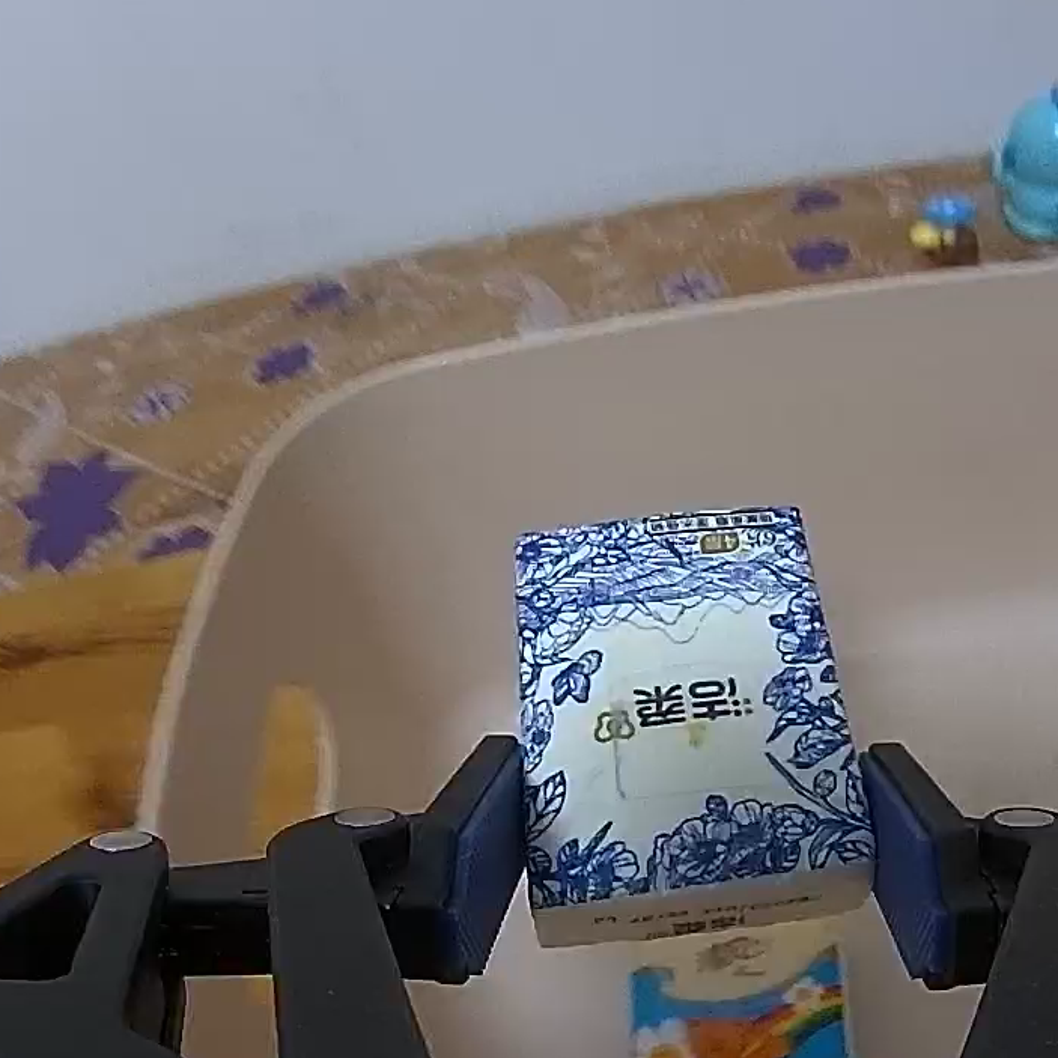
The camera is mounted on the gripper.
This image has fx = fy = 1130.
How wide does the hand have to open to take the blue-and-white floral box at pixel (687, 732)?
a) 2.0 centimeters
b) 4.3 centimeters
b) 4.3 centimeters

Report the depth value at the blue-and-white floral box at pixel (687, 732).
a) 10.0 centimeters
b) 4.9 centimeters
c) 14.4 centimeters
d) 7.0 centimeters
c) 14.4 centimeters

